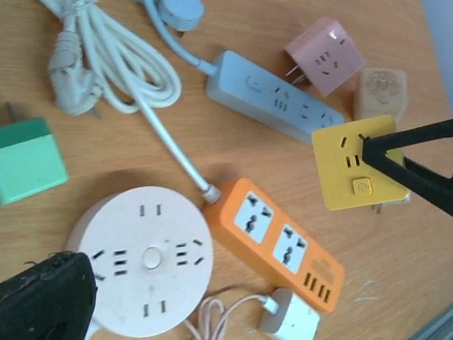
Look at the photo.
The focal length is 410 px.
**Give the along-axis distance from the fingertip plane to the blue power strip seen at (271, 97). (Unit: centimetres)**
about 30.2cm

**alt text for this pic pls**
Colorful power strips, plug adapters and white cables spread on a wooden surface, with black gripper parts at the edges.

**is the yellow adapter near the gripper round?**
No, it's square.

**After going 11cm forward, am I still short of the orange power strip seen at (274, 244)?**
yes

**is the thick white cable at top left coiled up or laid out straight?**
Mostly coiled up

